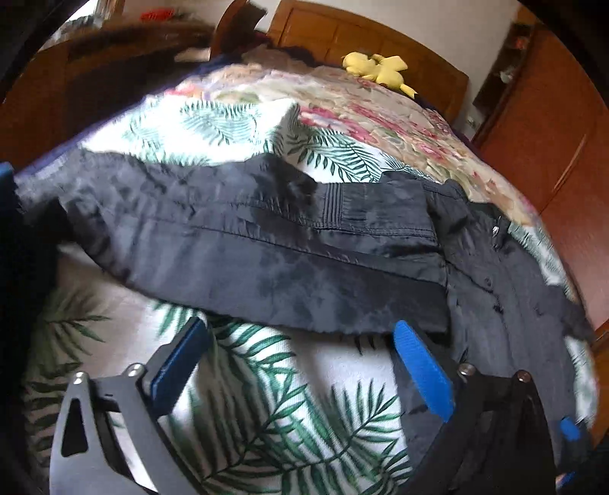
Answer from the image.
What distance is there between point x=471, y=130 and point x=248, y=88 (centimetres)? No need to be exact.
187 centimetres

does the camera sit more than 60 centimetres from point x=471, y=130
yes

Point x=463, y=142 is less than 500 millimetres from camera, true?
no

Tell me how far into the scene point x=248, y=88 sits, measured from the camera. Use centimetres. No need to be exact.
47 centimetres

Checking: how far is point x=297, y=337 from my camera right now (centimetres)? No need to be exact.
12 centimetres

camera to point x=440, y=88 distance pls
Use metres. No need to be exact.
1.15 metres

